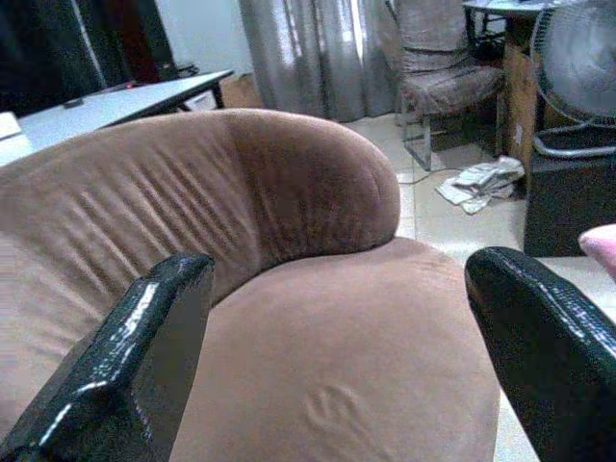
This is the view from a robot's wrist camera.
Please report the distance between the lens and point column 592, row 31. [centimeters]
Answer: It's 97.7 centimeters away.
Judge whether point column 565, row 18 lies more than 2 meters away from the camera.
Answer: no
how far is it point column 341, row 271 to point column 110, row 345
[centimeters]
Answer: Estimated: 71.6 centimeters.
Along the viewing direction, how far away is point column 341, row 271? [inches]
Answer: Approximately 30.3 inches.
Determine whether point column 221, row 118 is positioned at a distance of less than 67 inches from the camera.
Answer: yes
